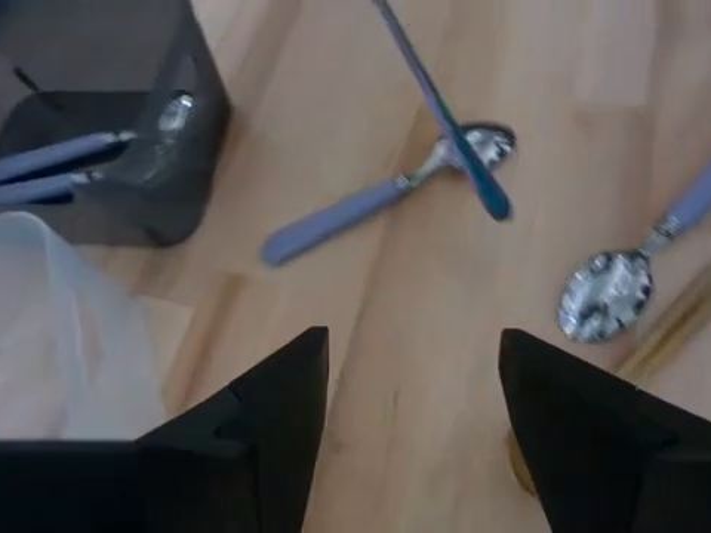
The camera sees the silver spoon at pixel (x=656, y=236) at a depth of twenty-four centimetres.
In the depth comparison of the point at (x=517, y=415) and the point at (x=461, y=82), the closer one is the point at (x=517, y=415).
In this photo, of the point at (x=387, y=461) and the point at (x=37, y=376), the more distant one is the point at (x=37, y=376).
Going straight from the silver spoon at pixel (x=656, y=236) to the point at (x=387, y=461) covers eighteen centimetres.
Compared with the point at (x=470, y=501), the point at (x=99, y=148) is farther from the lens by eleven centimetres.
The picture puts the point at (x=385, y=323) at a depth of twenty-six centimetres.
A string stretched from the point at (x=99, y=148) to the point at (x=461, y=82) would measure twenty-four centimetres.
